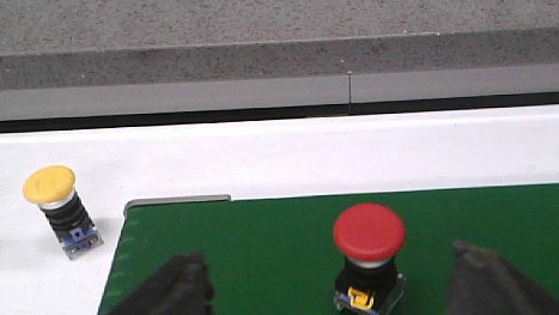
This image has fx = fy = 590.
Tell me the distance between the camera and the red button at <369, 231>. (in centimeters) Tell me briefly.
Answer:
The red button at <369, 231> sits about 33.2cm away.
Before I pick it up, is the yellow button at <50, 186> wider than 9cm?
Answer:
no
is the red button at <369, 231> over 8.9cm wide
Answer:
no
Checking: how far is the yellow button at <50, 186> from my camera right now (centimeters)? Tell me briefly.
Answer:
I'd say 44.5cm.
